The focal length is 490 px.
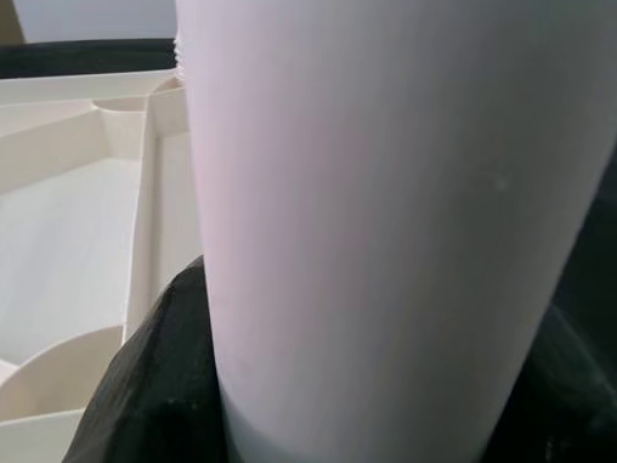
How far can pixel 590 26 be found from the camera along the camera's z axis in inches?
1.61

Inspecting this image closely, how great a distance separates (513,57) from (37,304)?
0.22 m

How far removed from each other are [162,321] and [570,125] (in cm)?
5.3

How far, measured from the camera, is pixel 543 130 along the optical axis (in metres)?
0.04

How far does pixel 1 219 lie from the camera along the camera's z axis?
258 mm

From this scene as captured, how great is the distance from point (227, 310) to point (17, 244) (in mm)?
230

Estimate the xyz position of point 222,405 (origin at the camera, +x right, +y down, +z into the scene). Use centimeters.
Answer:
(-1.1, 2.2, 6.3)

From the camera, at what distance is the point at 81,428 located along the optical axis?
0.191 ft

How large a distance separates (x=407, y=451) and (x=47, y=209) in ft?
0.86

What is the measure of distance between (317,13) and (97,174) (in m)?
0.29

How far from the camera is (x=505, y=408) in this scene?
6.3cm

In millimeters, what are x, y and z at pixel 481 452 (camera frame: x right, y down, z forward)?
(22, 28, 64)

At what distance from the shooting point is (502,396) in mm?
59

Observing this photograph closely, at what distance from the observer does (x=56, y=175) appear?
0.963 feet

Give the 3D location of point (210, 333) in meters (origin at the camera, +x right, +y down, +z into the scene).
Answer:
(-0.013, 0.013, 0.064)

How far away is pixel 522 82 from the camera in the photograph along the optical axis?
42 millimetres

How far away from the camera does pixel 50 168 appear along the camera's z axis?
290mm
